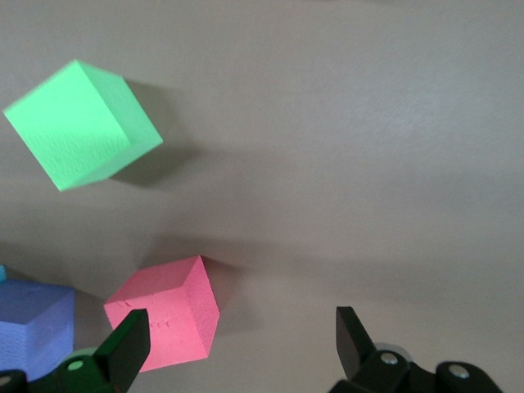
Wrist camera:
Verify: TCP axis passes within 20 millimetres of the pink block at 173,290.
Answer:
No.
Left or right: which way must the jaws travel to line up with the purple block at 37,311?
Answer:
Left, no doubt.
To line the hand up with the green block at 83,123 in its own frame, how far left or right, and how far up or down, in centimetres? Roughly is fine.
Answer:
It's 10 centimetres left and 10 centimetres up in the gripper's frame.
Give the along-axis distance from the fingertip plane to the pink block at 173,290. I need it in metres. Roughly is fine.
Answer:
The pink block at 173,290 is 0.06 metres ahead.
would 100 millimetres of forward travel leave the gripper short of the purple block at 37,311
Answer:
No.
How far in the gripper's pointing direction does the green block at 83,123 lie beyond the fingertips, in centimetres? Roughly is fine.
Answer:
Approximately 5 centimetres.
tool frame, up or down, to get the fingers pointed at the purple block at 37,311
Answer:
Move the gripper down.
